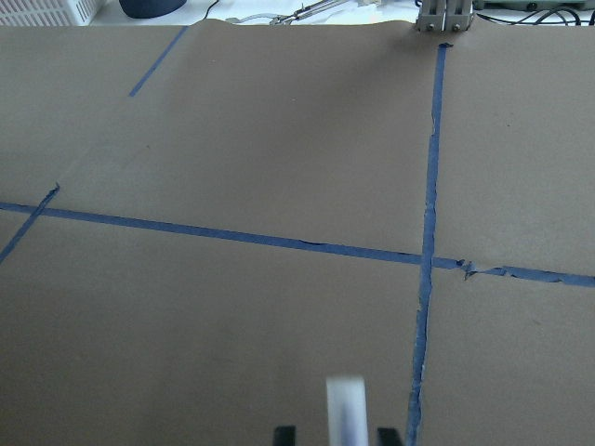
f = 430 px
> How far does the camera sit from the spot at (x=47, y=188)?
That's 48.2 cm.
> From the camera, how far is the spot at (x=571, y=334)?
Around 30.8 cm.
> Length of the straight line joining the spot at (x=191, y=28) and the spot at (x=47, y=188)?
36.0 cm or so.
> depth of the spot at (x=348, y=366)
Roughly 31.3 cm from the viewpoint.
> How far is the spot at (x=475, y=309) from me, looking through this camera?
Around 32.9 cm.
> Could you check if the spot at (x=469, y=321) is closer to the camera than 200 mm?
No.
